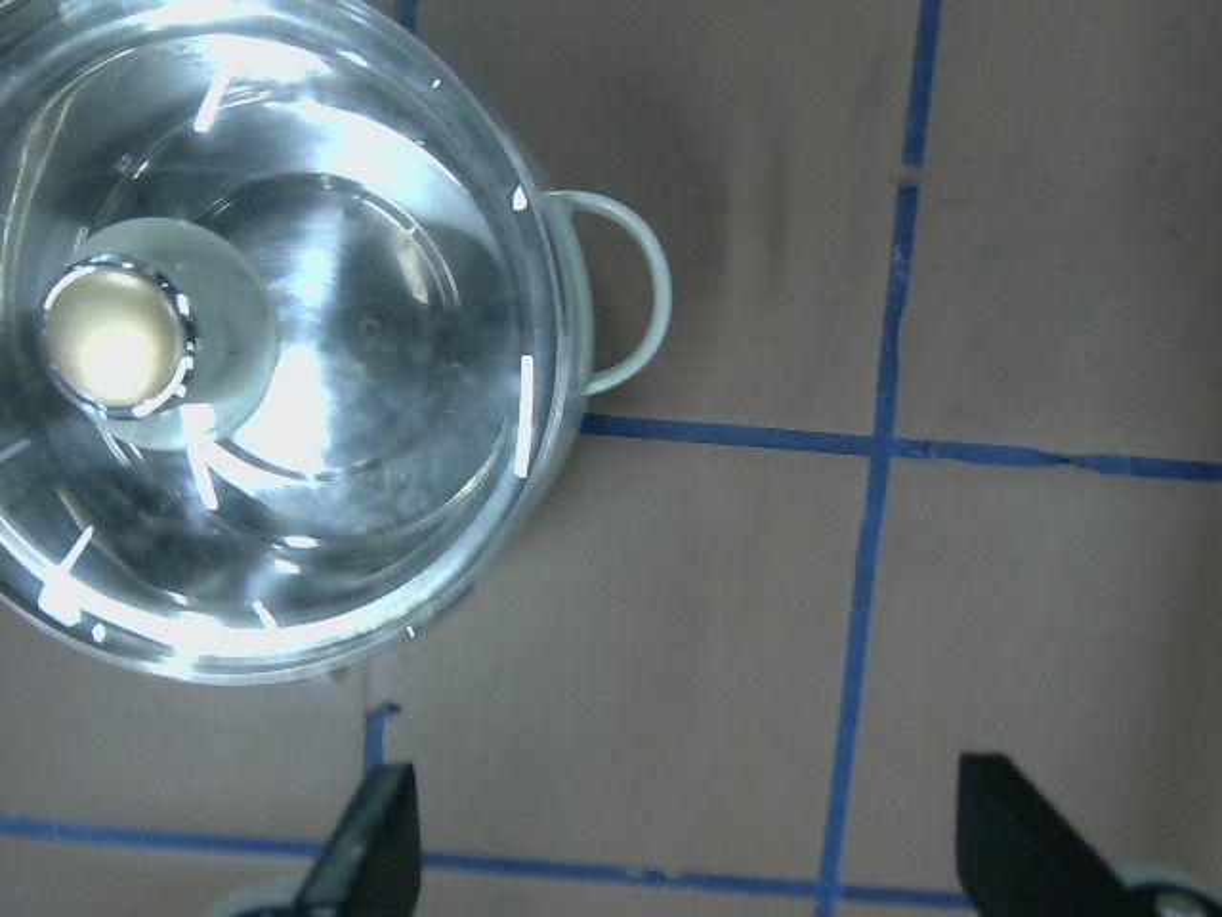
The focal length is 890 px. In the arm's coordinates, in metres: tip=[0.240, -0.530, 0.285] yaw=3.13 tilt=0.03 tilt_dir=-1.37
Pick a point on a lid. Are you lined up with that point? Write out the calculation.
Lid: pixel (277, 128)
Going straight down, the gripper lands at: (644, 527)
Offset right in the picture ≈ -0.137 m
Offset up in the picture ≈ 0.171 m
Picture right, in the arm's axes = (cos(yaw), sin(yaw)) = (cos(3.13), sin(3.13)) = (-1.000, 0.012)
Picture up, in the arm's axes = (-sin(yaw), cos(yaw)) = (-0.012, -1.000)
Move = offset right × picture right + offset up × picture up = -0.137 × (-1.000, 0.012) + 0.171 × (-0.012, -1.000) = (0.135, -0.173) m
Goal = tip + move = (0.240, -0.530) + (0.135, -0.173) = (0.375, -0.703) m
Length of the move = √(0.135² + (-0.173)²) = 0.219 m
Lined up (within 0.02 m)? 0.219 ≥ 0.02, so no
